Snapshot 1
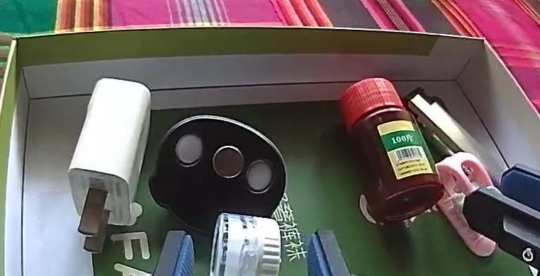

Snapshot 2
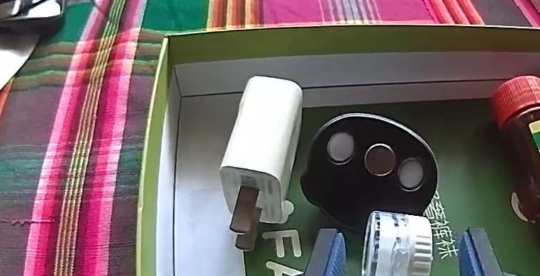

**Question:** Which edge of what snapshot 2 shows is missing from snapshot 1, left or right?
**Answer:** Left

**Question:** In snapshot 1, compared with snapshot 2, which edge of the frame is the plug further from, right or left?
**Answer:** Right

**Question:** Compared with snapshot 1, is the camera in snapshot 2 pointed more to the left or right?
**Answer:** Left

